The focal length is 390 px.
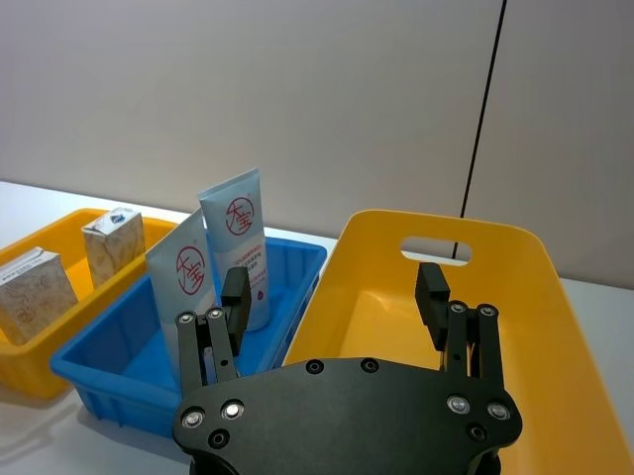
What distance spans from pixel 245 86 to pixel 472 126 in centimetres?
30.6

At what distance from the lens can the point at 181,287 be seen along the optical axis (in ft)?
0.94

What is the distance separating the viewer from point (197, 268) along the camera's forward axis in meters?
0.30

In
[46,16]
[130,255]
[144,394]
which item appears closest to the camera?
[144,394]

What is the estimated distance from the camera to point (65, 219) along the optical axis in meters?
0.52

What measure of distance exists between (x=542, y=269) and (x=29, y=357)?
45.4 centimetres

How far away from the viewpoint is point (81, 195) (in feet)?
2.43

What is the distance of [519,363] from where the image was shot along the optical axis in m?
0.36

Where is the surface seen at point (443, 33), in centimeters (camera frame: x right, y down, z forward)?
(13.9, -22.6, 43.1)

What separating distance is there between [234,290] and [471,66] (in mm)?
406

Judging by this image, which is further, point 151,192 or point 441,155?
point 151,192

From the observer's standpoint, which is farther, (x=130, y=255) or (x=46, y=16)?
(x=46, y=16)

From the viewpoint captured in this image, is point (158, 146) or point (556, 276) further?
point (158, 146)

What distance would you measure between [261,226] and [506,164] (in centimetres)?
31.3

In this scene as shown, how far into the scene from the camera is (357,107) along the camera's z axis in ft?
1.66

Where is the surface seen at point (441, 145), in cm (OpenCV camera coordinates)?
(15.6, -11.4, 49.4)

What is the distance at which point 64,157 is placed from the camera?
714 mm

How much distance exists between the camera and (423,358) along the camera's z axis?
0.40 metres

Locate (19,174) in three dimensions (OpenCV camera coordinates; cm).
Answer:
(-59.9, -12.1, 77.0)

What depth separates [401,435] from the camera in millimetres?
99

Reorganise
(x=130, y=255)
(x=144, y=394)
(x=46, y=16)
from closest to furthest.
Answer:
1. (x=144, y=394)
2. (x=130, y=255)
3. (x=46, y=16)

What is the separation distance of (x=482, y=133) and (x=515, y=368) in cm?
27.1

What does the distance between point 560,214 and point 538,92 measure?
157 mm
